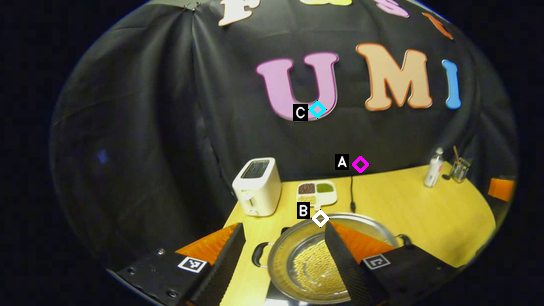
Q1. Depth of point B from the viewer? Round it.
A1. approximately 32 cm

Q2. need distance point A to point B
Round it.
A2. approximately 36 cm

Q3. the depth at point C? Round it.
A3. approximately 50 cm

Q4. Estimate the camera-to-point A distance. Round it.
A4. approximately 56 cm

